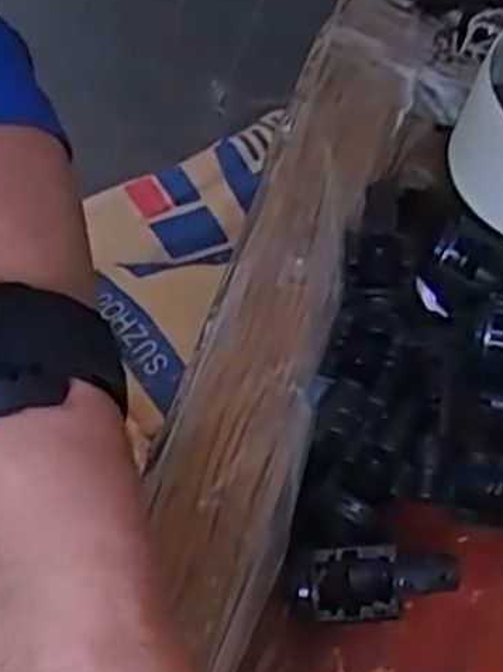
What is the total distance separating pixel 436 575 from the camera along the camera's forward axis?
0.903 feet

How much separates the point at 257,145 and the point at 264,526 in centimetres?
79.6

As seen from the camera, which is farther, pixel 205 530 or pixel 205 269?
pixel 205 269

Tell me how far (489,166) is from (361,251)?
2.18 inches

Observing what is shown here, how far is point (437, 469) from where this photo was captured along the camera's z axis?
0.999 ft

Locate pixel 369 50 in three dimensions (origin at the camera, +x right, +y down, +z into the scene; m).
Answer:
(0.052, -0.122, 0.419)

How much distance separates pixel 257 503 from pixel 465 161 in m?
0.159

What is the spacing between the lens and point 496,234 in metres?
0.352

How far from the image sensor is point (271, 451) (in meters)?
0.296

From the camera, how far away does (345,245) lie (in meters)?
0.344

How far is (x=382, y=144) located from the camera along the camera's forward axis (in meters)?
0.393

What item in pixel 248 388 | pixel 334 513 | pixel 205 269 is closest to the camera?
pixel 334 513

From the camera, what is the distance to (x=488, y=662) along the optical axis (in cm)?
28.2

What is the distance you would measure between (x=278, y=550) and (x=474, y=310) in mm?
122

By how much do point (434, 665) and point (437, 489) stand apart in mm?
60

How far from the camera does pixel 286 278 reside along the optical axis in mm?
340

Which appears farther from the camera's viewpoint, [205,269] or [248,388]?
[205,269]

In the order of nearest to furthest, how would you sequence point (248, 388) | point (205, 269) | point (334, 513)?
point (334, 513) < point (248, 388) < point (205, 269)

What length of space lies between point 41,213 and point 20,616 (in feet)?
0.346

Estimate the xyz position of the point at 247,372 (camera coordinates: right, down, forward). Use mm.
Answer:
(-1, 13, 313)

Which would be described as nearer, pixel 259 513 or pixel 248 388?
pixel 259 513

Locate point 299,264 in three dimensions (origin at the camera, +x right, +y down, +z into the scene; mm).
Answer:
(18, -25, 342)

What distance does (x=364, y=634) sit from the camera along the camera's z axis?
0.281m
